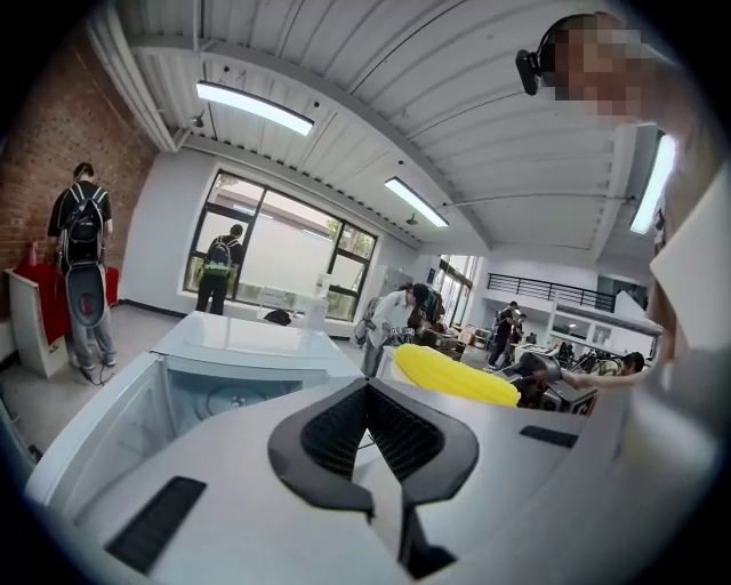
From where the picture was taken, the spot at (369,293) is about 3.95m away.
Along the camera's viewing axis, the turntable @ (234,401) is 0.38m out.
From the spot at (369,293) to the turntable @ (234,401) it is 3.62m.
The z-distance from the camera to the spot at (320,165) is 2.33m.
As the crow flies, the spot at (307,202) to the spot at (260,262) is 1.52m.
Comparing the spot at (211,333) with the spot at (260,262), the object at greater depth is the spot at (260,262).
